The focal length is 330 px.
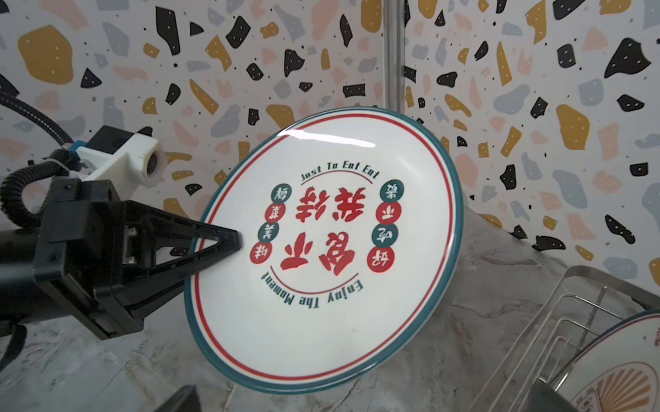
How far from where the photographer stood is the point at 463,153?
1.994ft

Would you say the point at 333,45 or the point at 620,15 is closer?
the point at 620,15

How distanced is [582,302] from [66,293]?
1.747 feet

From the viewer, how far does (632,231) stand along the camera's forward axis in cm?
38.9

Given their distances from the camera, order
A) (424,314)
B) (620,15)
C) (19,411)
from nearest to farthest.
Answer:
(424,314) → (620,15) → (19,411)

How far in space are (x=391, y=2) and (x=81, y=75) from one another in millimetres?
512

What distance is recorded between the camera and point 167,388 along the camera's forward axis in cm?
39.8

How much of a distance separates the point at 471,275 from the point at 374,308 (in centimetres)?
34.1

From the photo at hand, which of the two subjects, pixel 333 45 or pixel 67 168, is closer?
pixel 67 168

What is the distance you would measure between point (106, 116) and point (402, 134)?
19.16 inches

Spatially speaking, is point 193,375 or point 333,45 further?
point 333,45

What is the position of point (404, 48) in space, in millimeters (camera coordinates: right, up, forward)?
(154, 298, 664)

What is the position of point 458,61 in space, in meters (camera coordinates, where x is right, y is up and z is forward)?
(0.224, 0.234, 0.555)

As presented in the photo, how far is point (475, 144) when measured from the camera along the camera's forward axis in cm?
57.5

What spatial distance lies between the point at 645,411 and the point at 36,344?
2.139 feet

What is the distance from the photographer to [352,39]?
64.2 cm

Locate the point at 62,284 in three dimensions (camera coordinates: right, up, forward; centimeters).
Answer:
(-14.7, -4.1, 20.2)

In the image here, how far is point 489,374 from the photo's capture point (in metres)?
0.351

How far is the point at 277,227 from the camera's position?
26.1 cm

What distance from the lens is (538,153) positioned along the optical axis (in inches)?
18.70

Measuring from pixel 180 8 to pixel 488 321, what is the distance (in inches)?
23.59

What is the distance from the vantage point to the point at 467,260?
1.633 ft

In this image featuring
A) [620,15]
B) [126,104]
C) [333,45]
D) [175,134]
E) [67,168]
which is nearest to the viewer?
[67,168]
